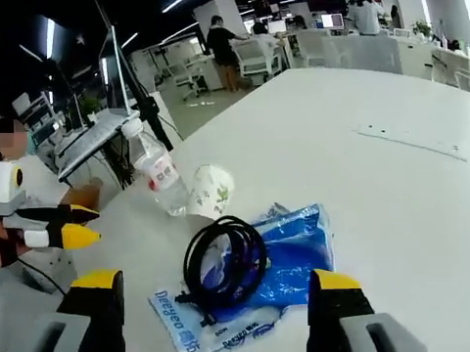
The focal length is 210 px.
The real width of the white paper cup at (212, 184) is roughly 5.8 cm.
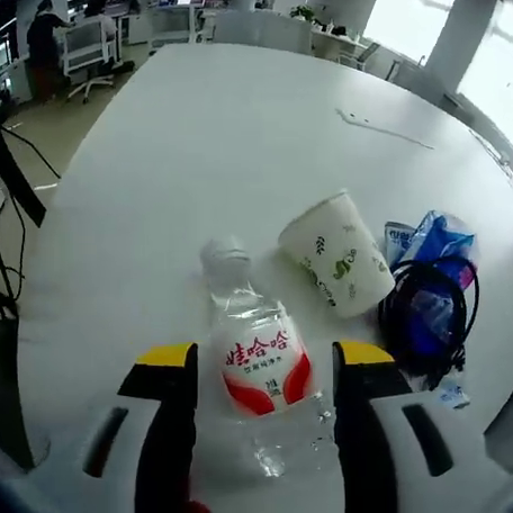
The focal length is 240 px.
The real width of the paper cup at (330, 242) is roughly 5.3 cm.
